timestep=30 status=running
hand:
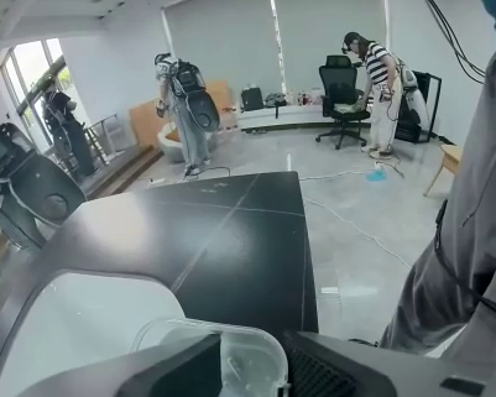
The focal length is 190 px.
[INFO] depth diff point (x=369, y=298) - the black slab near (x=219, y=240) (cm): 54.6
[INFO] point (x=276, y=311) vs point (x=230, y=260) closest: point (x=276, y=311)
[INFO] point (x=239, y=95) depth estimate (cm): 324.0
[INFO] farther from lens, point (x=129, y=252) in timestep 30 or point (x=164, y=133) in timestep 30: point (x=164, y=133) in timestep 30
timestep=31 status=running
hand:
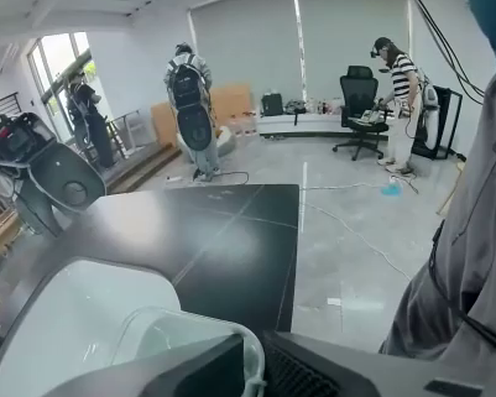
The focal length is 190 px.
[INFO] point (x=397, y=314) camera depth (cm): 30.4
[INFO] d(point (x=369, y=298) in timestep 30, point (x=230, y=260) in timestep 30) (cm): 94.0
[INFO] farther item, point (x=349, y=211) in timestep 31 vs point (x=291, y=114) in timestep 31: point (x=291, y=114) in timestep 31
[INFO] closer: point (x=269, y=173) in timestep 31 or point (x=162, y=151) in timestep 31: point (x=269, y=173) in timestep 31
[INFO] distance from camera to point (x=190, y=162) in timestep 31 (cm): 292.4
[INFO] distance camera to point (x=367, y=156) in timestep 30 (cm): 198.4
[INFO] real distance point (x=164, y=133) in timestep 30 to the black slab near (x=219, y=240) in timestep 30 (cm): 319.0
